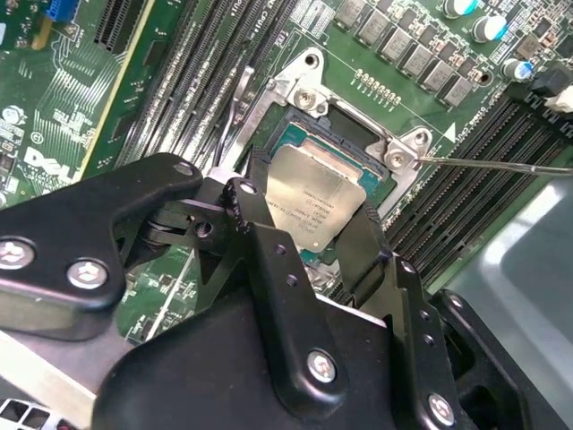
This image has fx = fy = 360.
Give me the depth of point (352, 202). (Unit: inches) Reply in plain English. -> That's 5.9 inches.
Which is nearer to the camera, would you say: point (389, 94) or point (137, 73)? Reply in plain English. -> Point (137, 73) is nearer the lens.
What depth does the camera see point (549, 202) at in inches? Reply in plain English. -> It's about 6.3 inches away.
